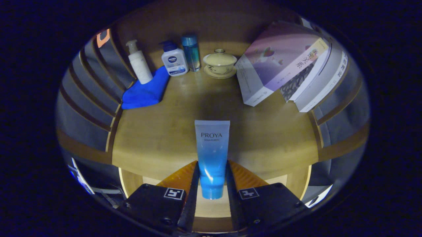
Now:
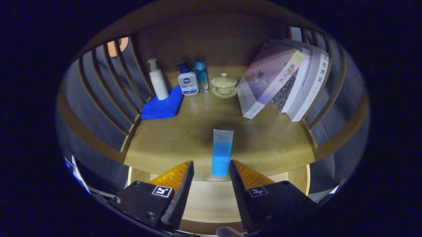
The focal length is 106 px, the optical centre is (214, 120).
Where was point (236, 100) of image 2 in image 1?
[234, 81]
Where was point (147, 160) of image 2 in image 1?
[134, 160]
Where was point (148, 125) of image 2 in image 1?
[130, 116]
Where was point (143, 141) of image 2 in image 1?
[127, 137]
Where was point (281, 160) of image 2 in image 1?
[286, 160]
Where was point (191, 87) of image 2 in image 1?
[178, 66]
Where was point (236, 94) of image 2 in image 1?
[234, 74]
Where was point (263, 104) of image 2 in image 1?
[271, 91]
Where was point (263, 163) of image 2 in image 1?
[265, 164]
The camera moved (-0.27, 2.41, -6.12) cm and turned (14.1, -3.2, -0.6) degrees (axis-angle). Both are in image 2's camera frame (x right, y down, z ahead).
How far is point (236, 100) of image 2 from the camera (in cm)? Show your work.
In image 1: (234, 81)
Lens distortion: too large to triangulate
Estimated depth: about 33.7 cm
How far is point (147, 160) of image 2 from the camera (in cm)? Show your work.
In image 1: (134, 160)
Lens distortion: too large to triangulate
Estimated depth: about 20.7 cm
